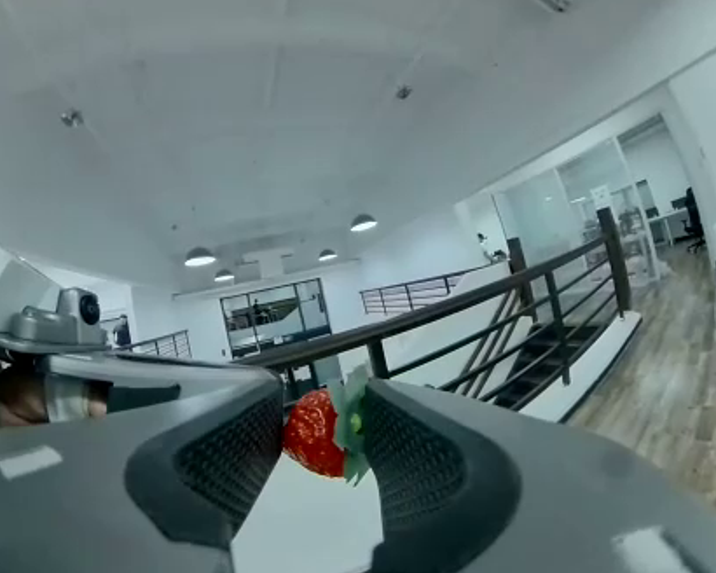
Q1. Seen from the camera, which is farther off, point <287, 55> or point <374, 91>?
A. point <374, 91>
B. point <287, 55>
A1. A

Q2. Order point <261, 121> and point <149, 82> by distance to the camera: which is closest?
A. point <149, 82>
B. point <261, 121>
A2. A

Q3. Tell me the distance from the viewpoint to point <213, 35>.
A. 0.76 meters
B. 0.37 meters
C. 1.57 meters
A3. C

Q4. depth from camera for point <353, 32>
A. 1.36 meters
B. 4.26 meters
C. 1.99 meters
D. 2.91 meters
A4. C

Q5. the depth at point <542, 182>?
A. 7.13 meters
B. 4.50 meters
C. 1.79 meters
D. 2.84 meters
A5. B

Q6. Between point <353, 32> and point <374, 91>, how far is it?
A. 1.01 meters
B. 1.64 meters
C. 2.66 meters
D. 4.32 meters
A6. A

